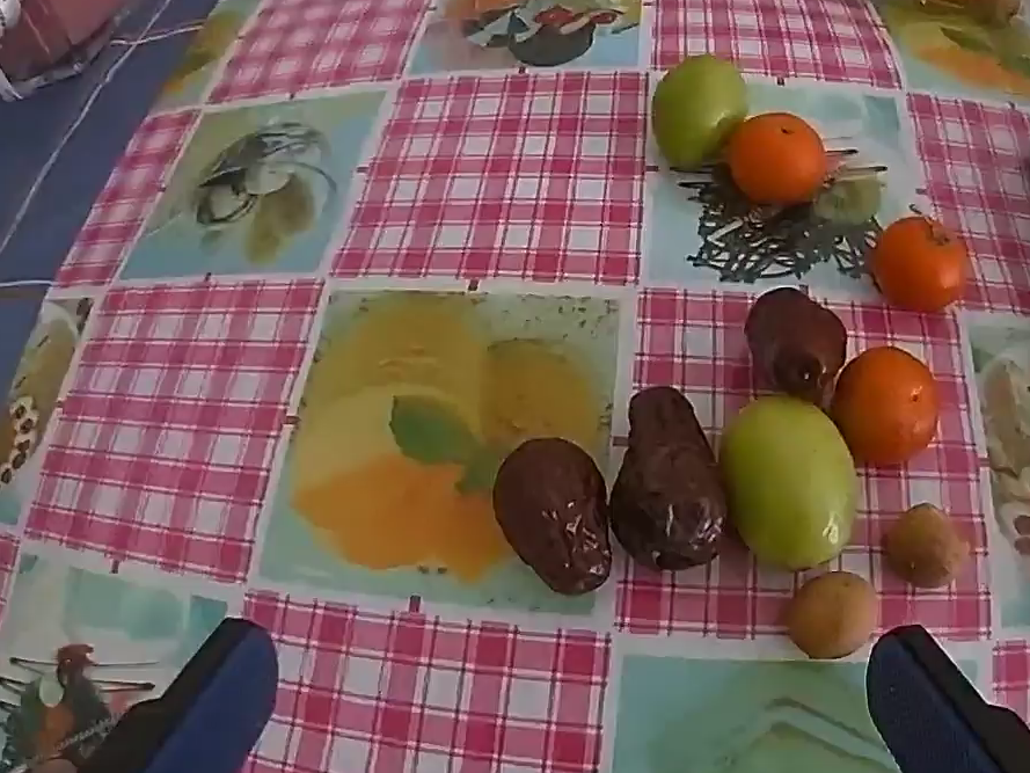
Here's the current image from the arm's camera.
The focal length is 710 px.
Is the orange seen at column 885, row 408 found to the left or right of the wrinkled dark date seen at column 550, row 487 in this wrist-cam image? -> Right
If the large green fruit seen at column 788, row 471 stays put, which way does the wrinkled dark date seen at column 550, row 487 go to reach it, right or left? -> Right
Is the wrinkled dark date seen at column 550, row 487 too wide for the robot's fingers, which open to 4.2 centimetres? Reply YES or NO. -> NO
